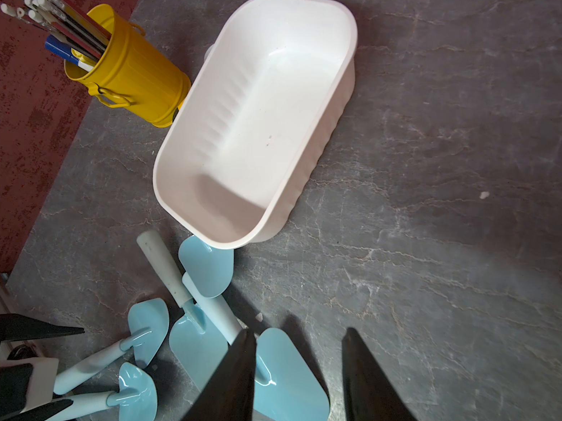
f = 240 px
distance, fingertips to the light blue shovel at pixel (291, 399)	168 millimetres
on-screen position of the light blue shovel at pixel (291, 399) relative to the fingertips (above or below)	below
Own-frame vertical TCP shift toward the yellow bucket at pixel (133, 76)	up
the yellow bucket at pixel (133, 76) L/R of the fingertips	left
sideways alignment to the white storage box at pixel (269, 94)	36 millimetres to the left
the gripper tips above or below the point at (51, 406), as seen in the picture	above
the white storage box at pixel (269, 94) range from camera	316 millimetres
